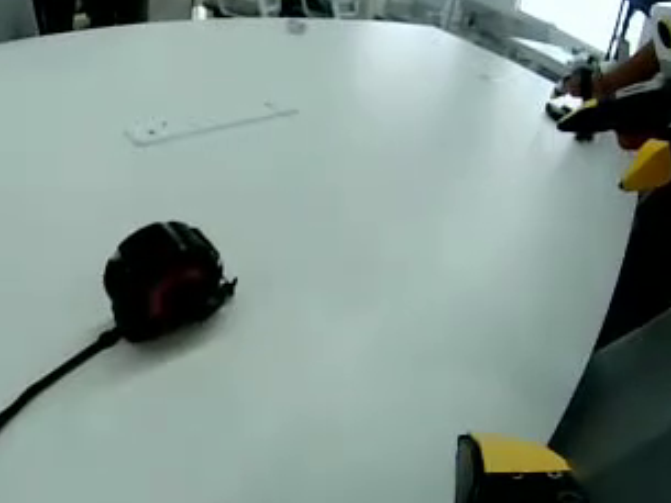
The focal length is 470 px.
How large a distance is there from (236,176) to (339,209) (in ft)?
0.427

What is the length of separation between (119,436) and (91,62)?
2.467 feet

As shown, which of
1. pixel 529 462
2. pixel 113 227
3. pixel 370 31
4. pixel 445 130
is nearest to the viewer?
pixel 529 462

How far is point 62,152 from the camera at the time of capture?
0.492 meters

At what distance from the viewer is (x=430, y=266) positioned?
510 millimetres

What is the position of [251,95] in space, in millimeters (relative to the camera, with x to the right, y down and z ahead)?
(-138, -270, 763)

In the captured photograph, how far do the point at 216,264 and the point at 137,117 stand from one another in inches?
15.15

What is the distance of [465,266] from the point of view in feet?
1.735

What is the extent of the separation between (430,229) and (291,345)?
26.7 centimetres

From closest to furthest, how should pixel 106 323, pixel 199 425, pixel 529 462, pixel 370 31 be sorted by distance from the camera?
pixel 529 462 → pixel 199 425 → pixel 106 323 → pixel 370 31

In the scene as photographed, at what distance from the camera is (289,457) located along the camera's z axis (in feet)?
0.977

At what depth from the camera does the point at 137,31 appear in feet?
3.134

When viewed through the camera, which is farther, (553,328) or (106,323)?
(553,328)

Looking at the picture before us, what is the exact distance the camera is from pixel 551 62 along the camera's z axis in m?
3.075

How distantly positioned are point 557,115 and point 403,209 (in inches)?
37.94

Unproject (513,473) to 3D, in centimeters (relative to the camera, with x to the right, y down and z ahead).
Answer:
(4.4, 5.0, 9.4)

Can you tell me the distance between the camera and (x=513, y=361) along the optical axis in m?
0.430

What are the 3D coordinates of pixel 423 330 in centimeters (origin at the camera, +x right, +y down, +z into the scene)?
(8.5, 7.4, 43.0)

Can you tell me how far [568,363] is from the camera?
0.448 m

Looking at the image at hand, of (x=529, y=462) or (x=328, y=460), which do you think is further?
(x=328, y=460)

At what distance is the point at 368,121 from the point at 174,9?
10.746 ft

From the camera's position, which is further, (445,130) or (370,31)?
(370,31)

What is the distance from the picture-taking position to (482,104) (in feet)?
3.601
